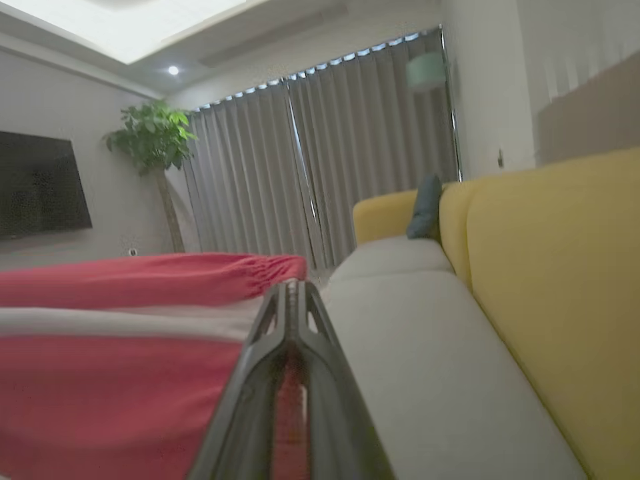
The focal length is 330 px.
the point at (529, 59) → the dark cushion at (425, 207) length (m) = 0.91
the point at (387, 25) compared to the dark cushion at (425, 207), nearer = dark cushion at (425, 207)
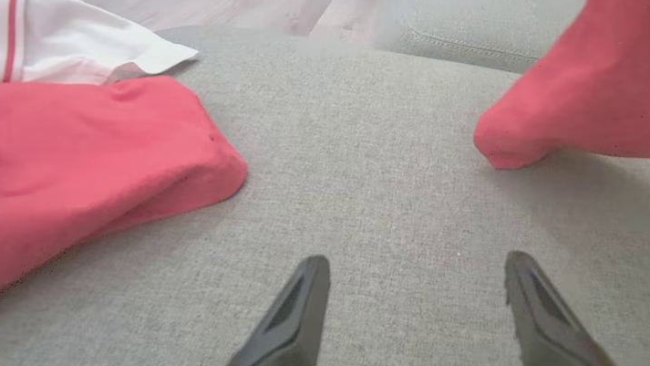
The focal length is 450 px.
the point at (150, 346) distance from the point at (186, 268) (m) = 0.04
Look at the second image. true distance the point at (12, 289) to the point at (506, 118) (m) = 0.24
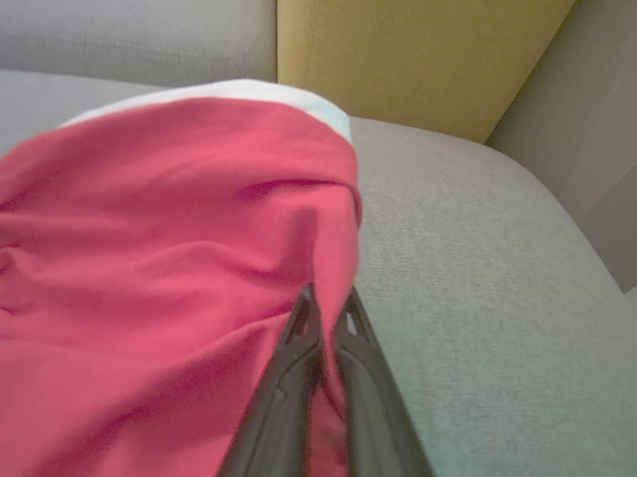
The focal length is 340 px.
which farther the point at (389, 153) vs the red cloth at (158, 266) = point at (389, 153)
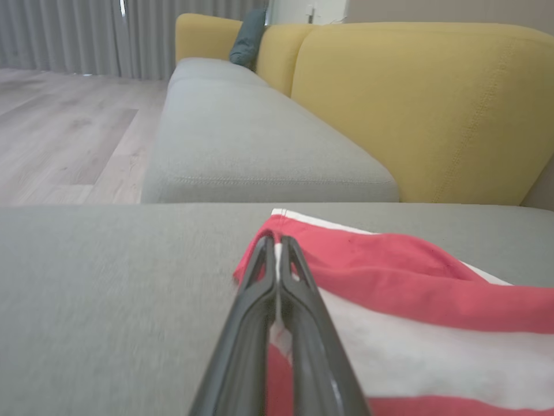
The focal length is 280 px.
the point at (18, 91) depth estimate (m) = 2.10
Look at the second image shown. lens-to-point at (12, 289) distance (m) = 0.20
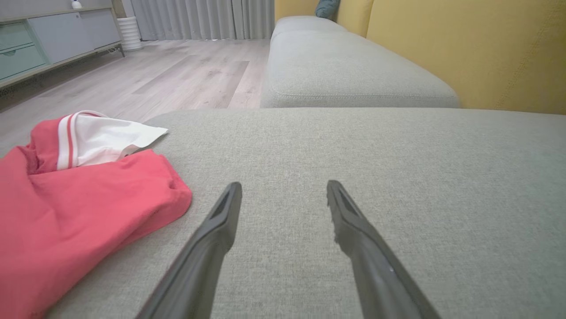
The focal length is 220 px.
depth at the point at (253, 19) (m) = 3.13
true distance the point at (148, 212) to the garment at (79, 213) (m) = 0.07
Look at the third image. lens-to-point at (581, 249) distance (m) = 0.28
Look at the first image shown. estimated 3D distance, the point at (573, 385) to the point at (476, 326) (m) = 0.32
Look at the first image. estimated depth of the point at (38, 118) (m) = 2.31
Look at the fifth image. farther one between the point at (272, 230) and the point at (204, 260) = point at (272, 230)
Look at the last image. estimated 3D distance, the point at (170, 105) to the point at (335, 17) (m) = 1.74
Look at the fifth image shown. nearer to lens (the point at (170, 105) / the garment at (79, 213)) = garment at (79, 213)
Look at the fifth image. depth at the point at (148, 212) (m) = 0.17
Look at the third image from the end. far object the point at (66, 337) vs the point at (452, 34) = point at (452, 34)
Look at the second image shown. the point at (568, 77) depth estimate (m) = 0.19
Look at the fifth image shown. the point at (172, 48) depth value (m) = 2.69
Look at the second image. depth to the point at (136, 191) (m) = 0.21
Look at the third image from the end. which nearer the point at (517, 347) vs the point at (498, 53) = point at (517, 347)
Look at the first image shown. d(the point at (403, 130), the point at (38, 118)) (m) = 3.11
